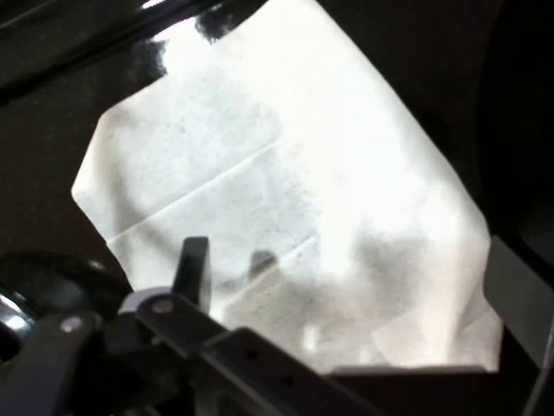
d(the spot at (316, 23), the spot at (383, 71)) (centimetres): 3
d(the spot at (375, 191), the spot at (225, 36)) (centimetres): 8
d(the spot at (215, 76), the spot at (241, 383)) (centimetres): 15
